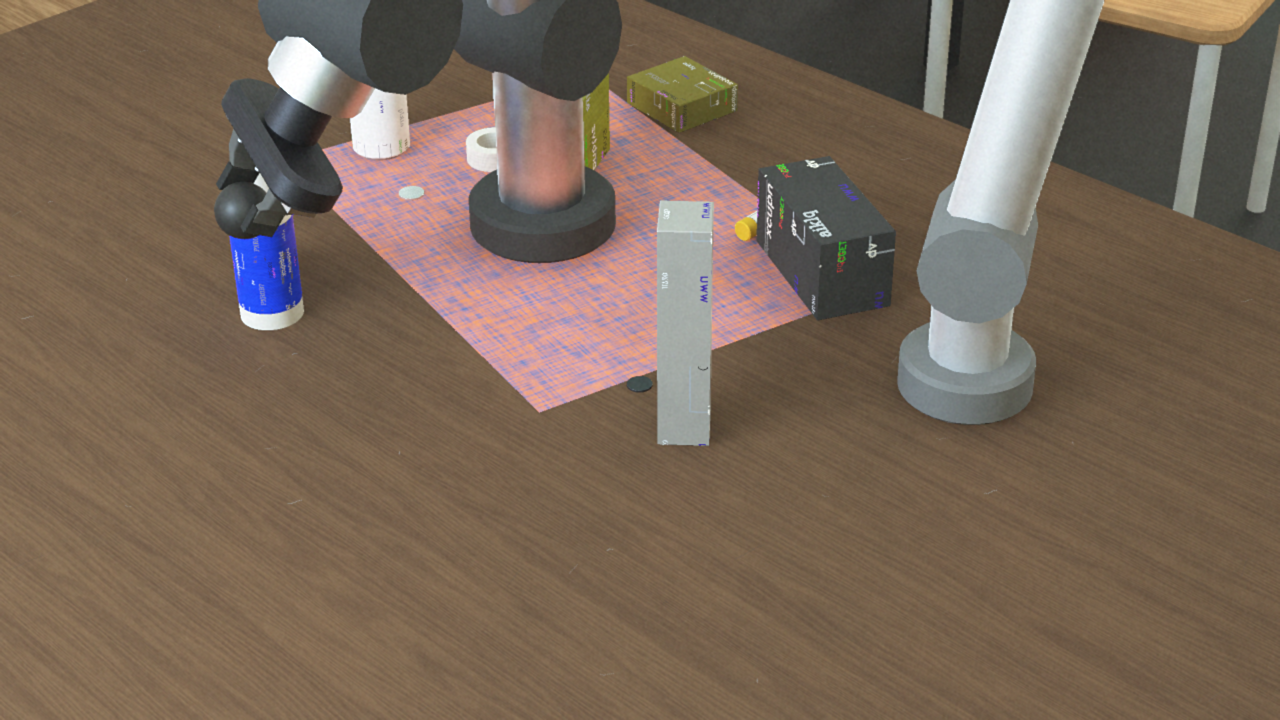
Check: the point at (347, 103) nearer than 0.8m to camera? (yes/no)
No
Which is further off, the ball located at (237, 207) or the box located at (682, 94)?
box
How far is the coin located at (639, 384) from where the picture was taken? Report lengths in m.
1.59
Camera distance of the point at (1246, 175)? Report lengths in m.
3.23
